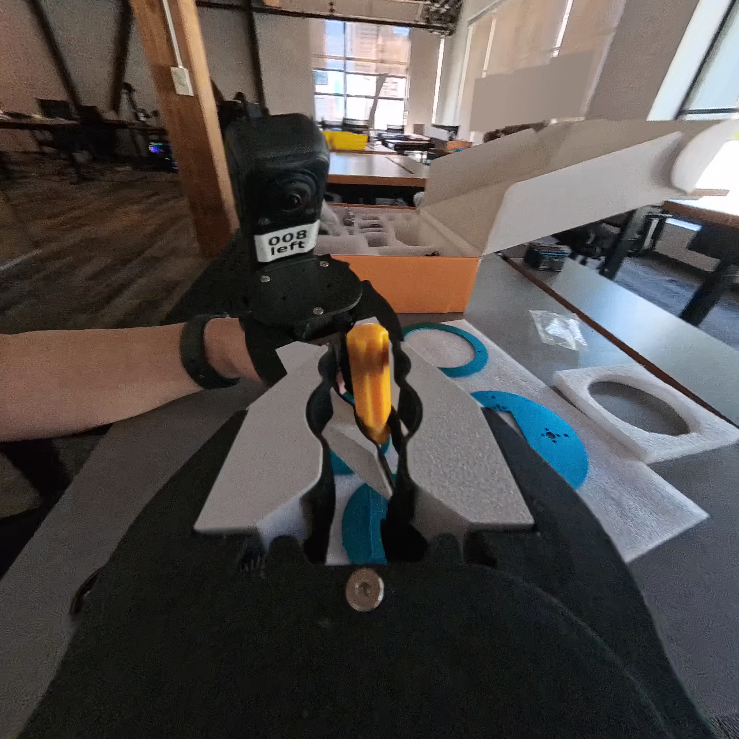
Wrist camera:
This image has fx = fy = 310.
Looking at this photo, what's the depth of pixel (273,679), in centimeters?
~4 cm.
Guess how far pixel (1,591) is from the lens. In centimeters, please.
~18 cm.
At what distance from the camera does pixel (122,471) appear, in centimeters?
~24 cm.
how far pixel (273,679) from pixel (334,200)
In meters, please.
~2.02 m.
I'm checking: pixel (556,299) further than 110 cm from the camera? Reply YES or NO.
NO.
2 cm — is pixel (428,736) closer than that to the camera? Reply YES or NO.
NO.
